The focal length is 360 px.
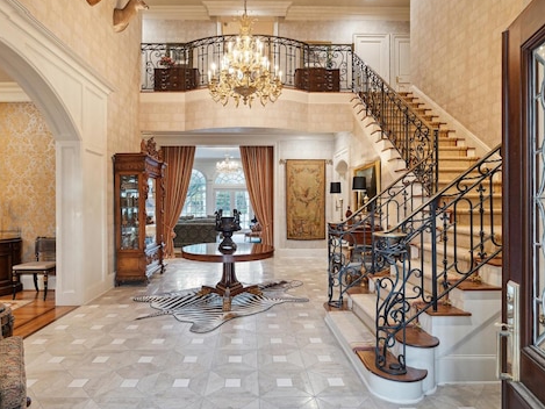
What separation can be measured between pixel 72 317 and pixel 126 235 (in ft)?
6.69

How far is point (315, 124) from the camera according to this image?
8.58 m

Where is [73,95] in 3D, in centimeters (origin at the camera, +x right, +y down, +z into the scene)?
(-274, -149, 480)

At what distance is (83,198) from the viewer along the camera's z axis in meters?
4.98

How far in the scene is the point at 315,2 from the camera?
10.3 metres

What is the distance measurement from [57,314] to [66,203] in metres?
1.50

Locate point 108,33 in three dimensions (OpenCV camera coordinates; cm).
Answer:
(-276, -287, 590)

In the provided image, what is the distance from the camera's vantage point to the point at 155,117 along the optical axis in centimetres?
810

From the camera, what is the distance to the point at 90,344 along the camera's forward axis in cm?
355

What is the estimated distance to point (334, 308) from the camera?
14.8 feet

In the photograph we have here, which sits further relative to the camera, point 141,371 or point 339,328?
point 339,328

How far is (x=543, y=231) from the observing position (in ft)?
4.38

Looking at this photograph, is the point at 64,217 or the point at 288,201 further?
the point at 288,201

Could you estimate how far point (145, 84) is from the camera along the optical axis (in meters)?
8.91

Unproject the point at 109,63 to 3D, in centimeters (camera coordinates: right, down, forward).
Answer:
(-280, -241, 602)

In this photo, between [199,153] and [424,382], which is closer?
[424,382]

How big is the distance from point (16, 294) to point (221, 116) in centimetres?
513

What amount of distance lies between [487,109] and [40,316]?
7.14m

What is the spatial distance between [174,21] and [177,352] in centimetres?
1000

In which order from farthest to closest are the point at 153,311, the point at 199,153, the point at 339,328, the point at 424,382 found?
the point at 199,153 → the point at 153,311 → the point at 339,328 → the point at 424,382

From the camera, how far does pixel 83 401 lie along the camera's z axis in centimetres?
249

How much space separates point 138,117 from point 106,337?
18.1ft

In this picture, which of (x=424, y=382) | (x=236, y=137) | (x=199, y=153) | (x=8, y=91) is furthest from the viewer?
(x=199, y=153)
